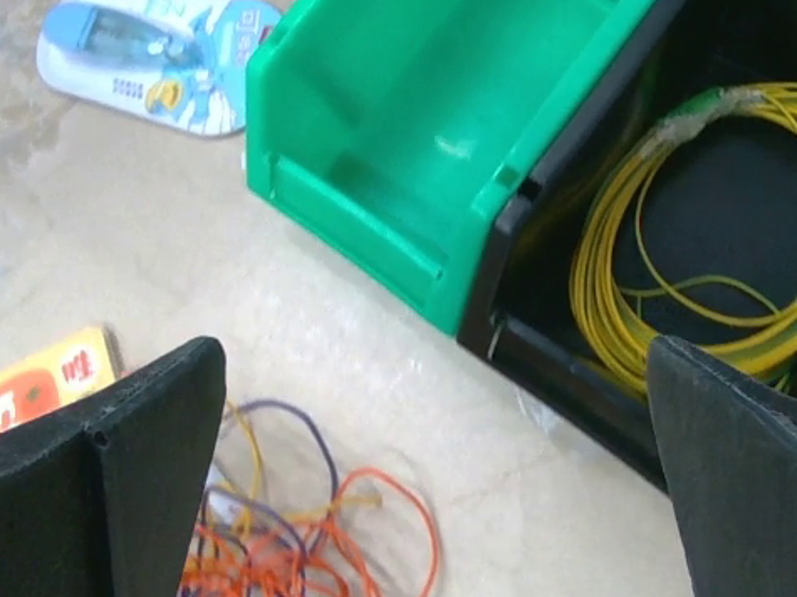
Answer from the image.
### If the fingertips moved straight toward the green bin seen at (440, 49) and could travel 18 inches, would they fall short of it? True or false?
false

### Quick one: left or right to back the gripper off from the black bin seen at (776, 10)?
left

